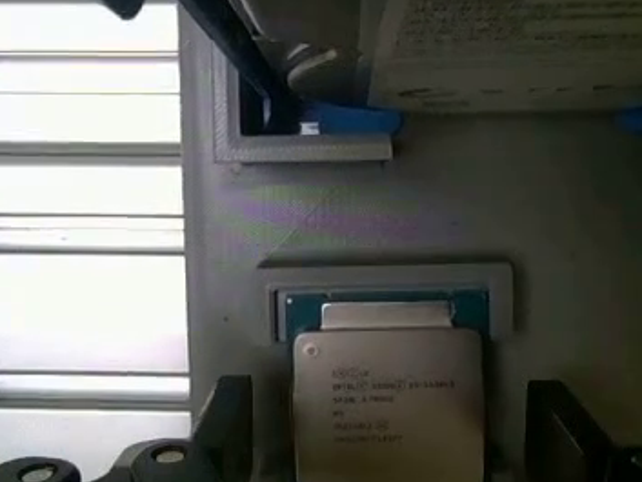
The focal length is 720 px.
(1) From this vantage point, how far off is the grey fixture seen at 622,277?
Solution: 16.9cm
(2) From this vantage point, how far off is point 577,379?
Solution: 17.2cm
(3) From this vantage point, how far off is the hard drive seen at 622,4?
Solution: 6.4cm
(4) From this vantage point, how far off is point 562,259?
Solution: 16.9cm
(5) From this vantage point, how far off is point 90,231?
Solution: 18.0cm
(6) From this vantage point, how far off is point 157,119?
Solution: 17.6cm
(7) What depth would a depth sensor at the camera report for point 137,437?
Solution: 18.5cm
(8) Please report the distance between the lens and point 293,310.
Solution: 16.3cm
